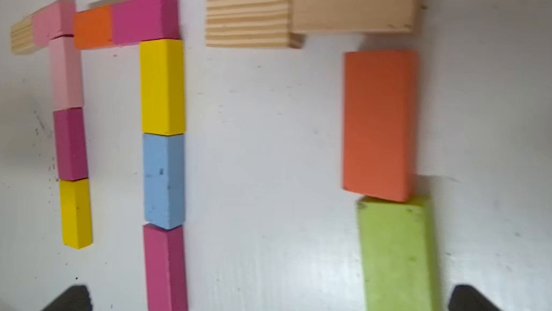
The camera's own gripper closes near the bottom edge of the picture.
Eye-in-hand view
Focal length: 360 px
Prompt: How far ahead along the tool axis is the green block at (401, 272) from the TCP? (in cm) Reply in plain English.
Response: The axial distance from the jaws to the green block at (401, 272) is 4.7 cm.

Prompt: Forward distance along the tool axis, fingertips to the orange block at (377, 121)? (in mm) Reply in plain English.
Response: Measured along the approach axis, the fingertips are short of the orange block at (377, 121) by 75 mm.

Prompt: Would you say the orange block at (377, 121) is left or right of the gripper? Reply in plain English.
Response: With respect to the fingers, the orange block at (377, 121) is located on the right.

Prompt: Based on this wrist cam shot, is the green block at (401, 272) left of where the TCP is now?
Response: No.

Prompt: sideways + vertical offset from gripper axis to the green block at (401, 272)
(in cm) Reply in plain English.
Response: To center the green block at (401, 272) on the tool axis, the gripper moves 5.7 cm to the right and 4.2 cm down.

